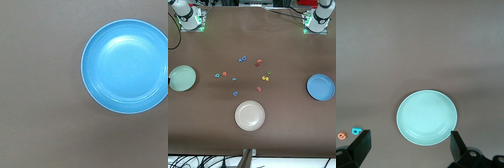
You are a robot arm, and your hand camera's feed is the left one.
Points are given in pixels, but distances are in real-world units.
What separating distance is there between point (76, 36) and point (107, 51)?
73 millimetres

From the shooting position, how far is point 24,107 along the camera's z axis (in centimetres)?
60.1

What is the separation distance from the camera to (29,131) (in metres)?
0.611

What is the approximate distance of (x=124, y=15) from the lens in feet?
1.737

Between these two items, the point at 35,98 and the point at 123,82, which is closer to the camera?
the point at 123,82

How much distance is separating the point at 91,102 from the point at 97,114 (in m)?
0.029

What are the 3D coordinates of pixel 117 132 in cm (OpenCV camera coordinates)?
(7.5, 10.9, 58.0)

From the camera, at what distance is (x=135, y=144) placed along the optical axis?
1.901ft

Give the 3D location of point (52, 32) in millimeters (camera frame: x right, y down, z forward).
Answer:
(-65, -109, 560)

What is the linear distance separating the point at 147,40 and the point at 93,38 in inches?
4.47

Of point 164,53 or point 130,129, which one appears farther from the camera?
point 130,129

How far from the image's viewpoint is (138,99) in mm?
546

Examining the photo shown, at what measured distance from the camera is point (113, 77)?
551mm

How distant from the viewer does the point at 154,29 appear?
1.645ft

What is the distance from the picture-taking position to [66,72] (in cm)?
57.1

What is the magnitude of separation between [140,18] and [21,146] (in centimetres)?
38.9

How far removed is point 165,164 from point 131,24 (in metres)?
0.326

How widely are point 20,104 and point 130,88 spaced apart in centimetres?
24.5

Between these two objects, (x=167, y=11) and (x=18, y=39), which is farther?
(x=18, y=39)

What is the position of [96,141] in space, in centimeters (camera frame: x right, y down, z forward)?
(2.9, 12.9, 59.1)

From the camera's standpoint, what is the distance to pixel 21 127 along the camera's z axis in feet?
2.006
